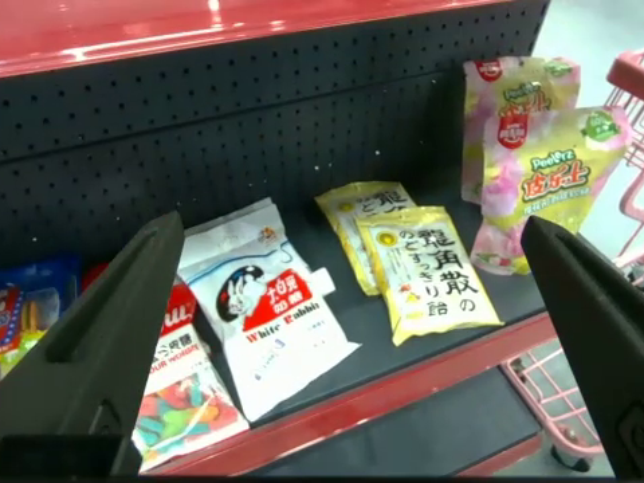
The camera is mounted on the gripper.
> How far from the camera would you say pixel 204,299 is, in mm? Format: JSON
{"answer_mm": 481}
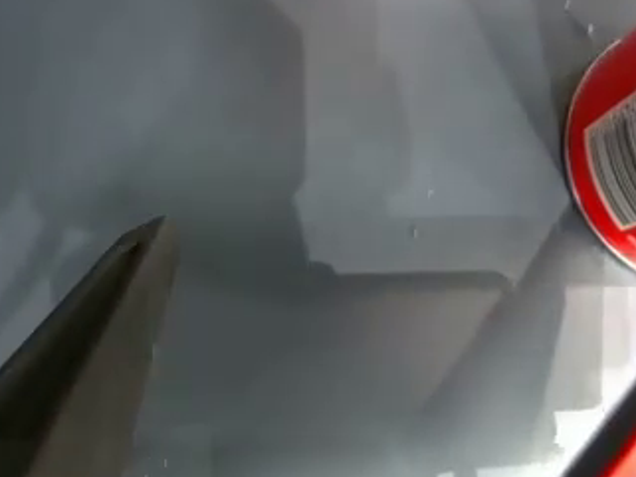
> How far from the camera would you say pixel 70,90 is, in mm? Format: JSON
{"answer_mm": 166}
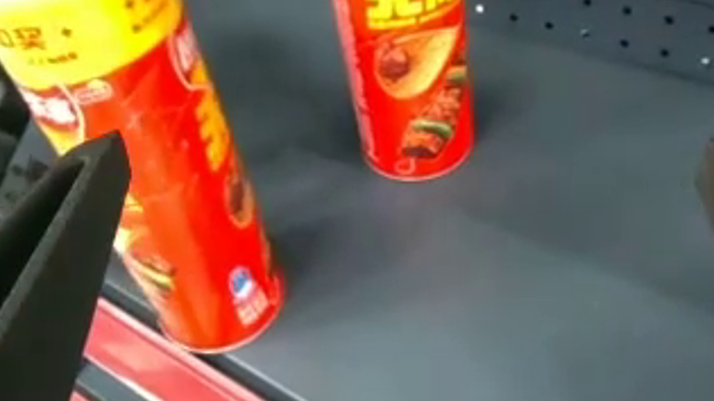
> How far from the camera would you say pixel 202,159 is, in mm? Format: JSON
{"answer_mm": 268}
